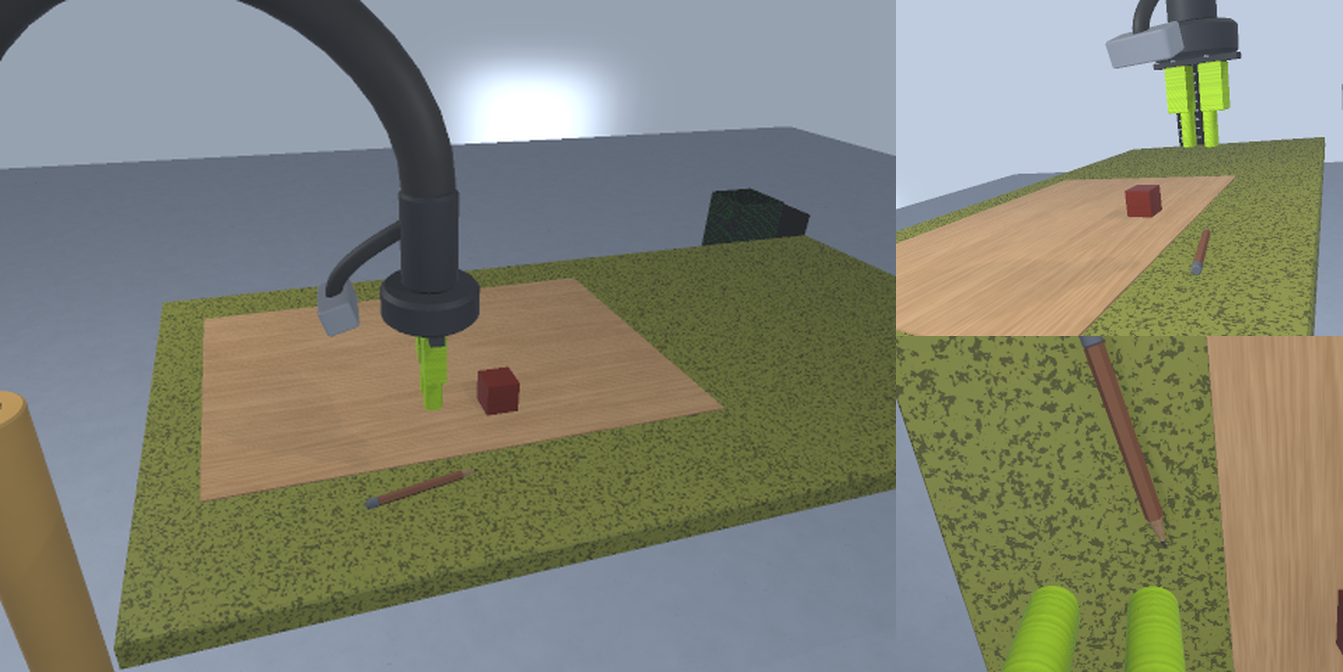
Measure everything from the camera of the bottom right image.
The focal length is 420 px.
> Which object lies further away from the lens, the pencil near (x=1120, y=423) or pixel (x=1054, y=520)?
pixel (x=1054, y=520)
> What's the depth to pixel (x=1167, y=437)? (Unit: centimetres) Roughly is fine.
20
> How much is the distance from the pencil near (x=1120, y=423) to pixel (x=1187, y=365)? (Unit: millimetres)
40
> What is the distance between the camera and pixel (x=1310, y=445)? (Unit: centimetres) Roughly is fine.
20
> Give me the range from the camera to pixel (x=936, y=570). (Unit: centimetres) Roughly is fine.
116
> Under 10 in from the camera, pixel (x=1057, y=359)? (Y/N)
Y
